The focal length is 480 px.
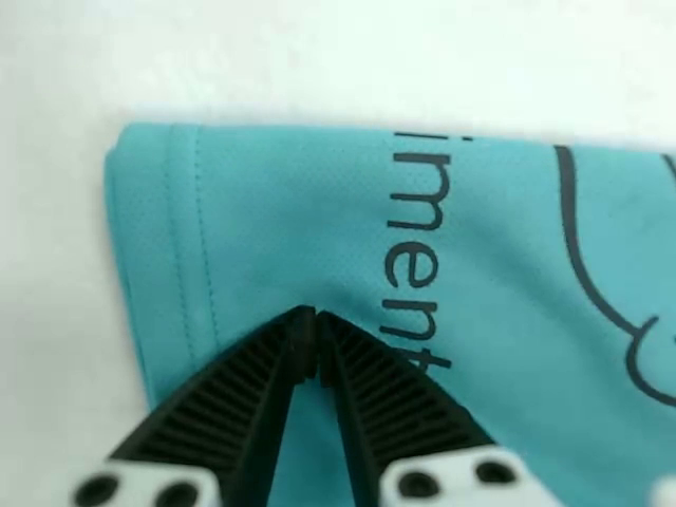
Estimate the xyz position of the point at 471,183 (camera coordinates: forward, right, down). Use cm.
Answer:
(11.6, 3.5, -1.5)

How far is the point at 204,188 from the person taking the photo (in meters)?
0.116

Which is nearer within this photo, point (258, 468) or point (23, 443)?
point (258, 468)

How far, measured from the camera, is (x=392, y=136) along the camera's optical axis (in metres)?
0.115

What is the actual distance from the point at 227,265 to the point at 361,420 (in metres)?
0.053

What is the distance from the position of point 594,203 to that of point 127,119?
0.384 feet

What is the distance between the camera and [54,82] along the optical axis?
11.8 centimetres

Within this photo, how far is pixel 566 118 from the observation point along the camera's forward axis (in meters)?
0.121

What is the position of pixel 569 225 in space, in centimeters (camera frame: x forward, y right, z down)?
(11.9, 6.0, -0.5)

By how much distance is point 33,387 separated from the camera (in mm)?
134

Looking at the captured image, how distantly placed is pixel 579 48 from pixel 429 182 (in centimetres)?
4.9

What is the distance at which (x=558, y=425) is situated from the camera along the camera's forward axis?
132mm

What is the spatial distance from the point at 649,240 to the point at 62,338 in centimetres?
15.5

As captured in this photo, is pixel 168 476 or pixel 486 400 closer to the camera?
pixel 168 476

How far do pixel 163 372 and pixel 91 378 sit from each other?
0.023 m

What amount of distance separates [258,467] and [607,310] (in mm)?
93

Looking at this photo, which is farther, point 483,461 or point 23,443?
point 23,443

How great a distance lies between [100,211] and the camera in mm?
124

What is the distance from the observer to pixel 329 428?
0.130 metres

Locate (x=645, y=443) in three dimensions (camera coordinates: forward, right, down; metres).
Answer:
(0.132, 0.088, 0.054)

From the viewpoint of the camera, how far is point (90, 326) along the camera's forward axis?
13.0cm
